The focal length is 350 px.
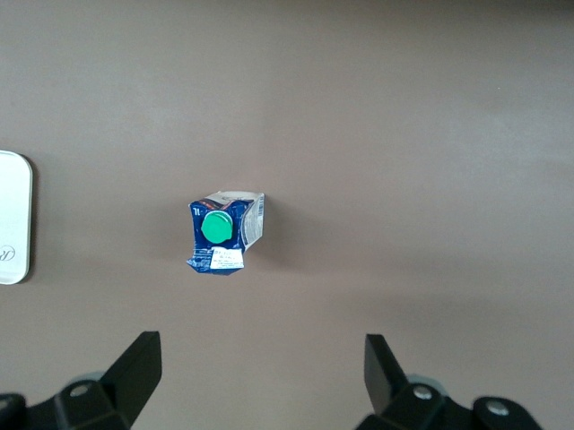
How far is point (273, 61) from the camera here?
0.529 metres

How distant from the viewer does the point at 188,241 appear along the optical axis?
57.0cm

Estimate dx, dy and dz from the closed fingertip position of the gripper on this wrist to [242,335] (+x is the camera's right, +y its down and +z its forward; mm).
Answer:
(-69, 144, 428)

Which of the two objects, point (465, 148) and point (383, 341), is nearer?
point (383, 341)

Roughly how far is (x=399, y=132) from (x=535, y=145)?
217 mm

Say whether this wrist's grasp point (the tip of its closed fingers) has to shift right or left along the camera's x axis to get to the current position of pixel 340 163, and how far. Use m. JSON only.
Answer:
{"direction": "right", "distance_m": 0.091}

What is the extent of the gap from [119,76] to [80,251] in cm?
29.2

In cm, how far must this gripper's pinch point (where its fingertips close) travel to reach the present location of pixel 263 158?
41.6

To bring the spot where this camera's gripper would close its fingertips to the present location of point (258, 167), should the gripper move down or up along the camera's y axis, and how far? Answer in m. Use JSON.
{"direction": "up", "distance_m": 0.138}

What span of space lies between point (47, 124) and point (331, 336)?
1.893ft

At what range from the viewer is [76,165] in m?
0.555

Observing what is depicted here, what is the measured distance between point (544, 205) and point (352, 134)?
1.088 ft

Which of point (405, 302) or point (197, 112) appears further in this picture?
point (405, 302)

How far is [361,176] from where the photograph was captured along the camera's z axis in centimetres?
55.2

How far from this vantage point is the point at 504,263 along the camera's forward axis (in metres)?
0.568

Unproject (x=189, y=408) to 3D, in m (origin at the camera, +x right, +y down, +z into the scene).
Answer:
(-0.177, 0.344, 0.613)

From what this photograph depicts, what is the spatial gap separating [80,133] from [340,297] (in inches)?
19.62

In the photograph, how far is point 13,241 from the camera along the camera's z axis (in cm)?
56.5

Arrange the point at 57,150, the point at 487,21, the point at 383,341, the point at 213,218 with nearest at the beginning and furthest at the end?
the point at 383,341, the point at 213,218, the point at 487,21, the point at 57,150

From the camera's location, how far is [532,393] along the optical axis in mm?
600

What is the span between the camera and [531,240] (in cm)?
56.2

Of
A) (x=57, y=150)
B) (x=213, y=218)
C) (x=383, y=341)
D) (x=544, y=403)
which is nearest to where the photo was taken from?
(x=383, y=341)

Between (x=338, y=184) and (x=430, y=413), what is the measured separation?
0.472 meters

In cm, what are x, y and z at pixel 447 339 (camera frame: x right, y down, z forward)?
(27.1, 21.0, 58.8)

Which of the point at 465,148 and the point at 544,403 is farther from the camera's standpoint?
the point at 544,403

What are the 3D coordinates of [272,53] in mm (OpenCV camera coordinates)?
(-26, -249, 527)

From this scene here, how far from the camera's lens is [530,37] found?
0.519 meters
